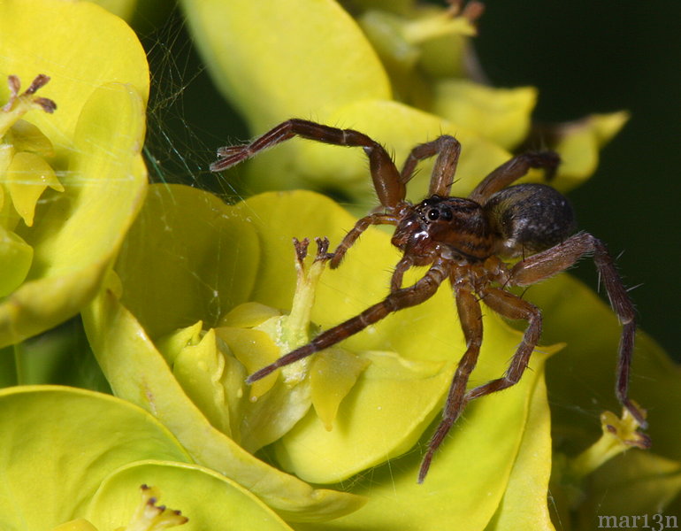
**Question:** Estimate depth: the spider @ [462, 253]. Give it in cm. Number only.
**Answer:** 5.0

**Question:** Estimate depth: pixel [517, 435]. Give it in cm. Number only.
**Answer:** 3.7

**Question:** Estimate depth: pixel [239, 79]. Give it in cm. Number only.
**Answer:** 4.4

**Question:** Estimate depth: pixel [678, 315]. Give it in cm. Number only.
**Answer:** 6.7

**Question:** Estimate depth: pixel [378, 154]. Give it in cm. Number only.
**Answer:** 4.5

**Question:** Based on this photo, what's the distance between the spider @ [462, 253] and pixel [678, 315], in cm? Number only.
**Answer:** 2.2

